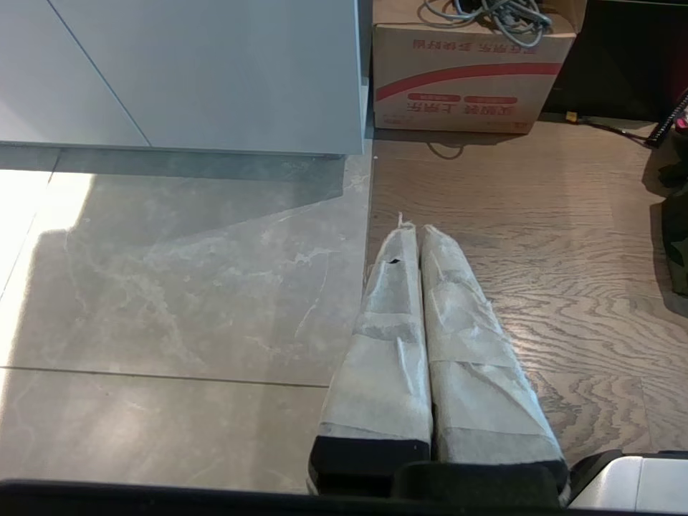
When you look at this photo, can you tell me which of the two, the spot at (304, 77) or the spot at (104, 270), is positioned farther away from the camera that took it?
Options: the spot at (304, 77) | the spot at (104, 270)
Answer: the spot at (104, 270)
When you look at this photo, can you tell me which of the two, the spot at (327, 40) or the spot at (385, 86), is positioned farther away from the camera that took it?
Options: the spot at (385, 86) | the spot at (327, 40)
Answer: the spot at (385, 86)
Please tell me the depth of the spot at (378, 72) as seen from the camera.
Options: 1.17 metres | 0.79 metres
Answer: 0.79 metres
Give me the range from the camera to the cardboard box at pixel (472, 77).
Options: 3.72 metres | 1.70 metres | 0.77 metres
Answer: 0.77 metres
